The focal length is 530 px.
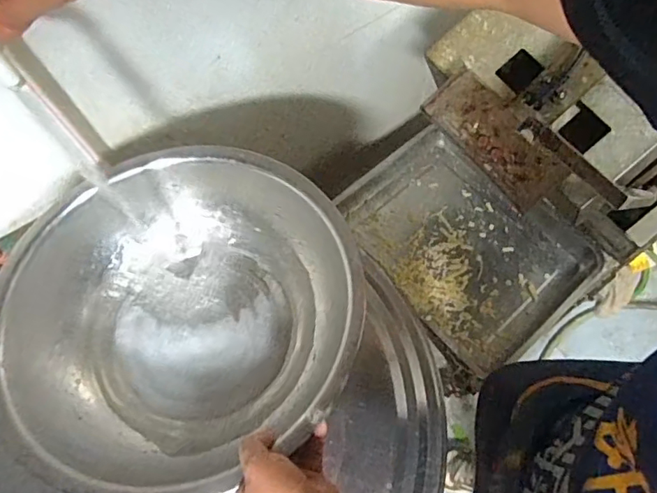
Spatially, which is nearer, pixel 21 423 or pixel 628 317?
pixel 21 423

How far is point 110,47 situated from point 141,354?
1.193 ft

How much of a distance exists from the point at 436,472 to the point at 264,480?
0.250 metres

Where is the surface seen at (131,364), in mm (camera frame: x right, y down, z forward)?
(-231, 140, 678)

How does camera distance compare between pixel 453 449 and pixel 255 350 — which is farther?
pixel 453 449

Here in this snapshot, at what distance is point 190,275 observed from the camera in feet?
2.373

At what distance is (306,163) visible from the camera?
1.116 m

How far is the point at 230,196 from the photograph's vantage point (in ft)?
2.328

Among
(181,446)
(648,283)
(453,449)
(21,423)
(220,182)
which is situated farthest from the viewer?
(648,283)

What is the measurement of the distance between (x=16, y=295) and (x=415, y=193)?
720 mm

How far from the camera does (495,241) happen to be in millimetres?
1033

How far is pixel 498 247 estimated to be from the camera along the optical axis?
102.6cm

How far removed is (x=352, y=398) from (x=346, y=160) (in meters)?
0.635

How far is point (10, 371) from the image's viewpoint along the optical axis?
22.66 inches

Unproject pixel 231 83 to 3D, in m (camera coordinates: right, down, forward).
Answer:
(-0.141, -0.243, 0.803)

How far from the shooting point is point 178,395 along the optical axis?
2.176 ft

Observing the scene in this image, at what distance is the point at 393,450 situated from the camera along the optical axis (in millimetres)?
636

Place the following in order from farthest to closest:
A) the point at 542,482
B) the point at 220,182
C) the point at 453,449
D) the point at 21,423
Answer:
the point at 453,449 > the point at 220,182 > the point at 21,423 > the point at 542,482

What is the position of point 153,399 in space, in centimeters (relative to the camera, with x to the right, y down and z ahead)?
(-20.0, 17.6, 65.8)

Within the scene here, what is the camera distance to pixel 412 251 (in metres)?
1.036

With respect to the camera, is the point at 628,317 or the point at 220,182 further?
the point at 628,317

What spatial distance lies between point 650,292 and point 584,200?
3.986 feet

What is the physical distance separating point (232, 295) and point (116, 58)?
0.316m
